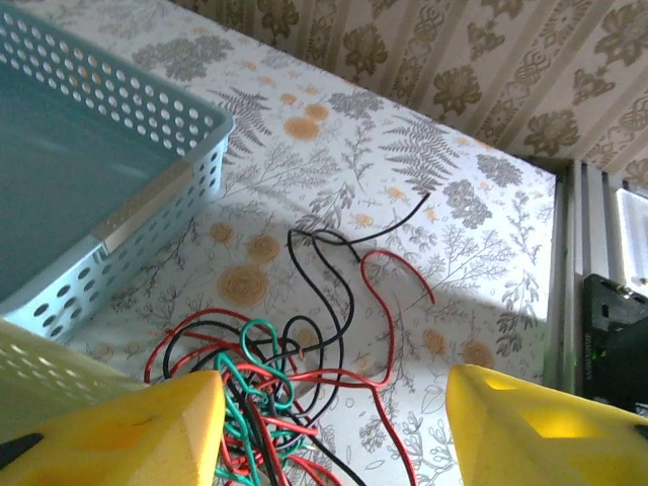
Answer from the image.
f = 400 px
Tell me whether the pale yellow basket near x=48, y=380 has to head closer to the camera or farther from the camera to reach the tray near x=111, y=159.
A. farther
B. closer
A
How should the gripper move laterally to line up with the tray near x=111, y=159: to the right or to the left?
A. left
B. right
A
Can you tell if the pale yellow basket near x=48, y=380 is to the left of your hand?
A. Yes
B. No
A
To put the tray near x=111, y=159 at the pale yellow basket near x=48, y=380, which way in the frame must it move? Select up or down.
A. up
B. down
B
